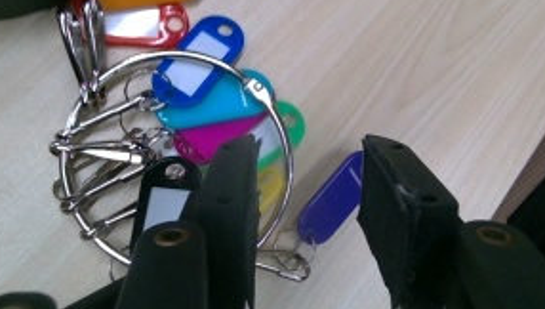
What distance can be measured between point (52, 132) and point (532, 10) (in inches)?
9.61

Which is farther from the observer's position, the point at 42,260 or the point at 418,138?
the point at 418,138

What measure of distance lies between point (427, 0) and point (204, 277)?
193mm

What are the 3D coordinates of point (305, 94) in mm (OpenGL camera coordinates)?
(15, 27, -184)

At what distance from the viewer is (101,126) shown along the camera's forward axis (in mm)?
161

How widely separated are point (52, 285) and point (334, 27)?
0.16 m

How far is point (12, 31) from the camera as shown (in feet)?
0.51

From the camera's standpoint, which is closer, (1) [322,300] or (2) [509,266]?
(2) [509,266]

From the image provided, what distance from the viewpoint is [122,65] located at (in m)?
0.16

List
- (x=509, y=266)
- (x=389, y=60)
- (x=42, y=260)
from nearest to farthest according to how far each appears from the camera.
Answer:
1. (x=509, y=266)
2. (x=42, y=260)
3. (x=389, y=60)

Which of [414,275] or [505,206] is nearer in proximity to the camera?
[414,275]

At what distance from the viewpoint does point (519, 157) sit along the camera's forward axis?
0.689 ft

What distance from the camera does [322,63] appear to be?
187 mm

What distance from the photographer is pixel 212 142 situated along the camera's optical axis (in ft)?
0.53

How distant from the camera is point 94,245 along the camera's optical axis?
0.16m

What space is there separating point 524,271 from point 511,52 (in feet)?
0.63

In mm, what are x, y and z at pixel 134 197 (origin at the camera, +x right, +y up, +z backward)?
(-54, -17, -162)

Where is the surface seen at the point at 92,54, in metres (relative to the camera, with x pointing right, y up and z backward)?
(-0.069, 0.038, -0.156)

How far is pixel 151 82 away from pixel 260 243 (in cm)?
7.9

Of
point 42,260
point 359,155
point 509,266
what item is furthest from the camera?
point 359,155

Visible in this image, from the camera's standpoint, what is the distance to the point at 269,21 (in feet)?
0.60

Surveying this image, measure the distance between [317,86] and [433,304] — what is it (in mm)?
121

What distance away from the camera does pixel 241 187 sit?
83 mm
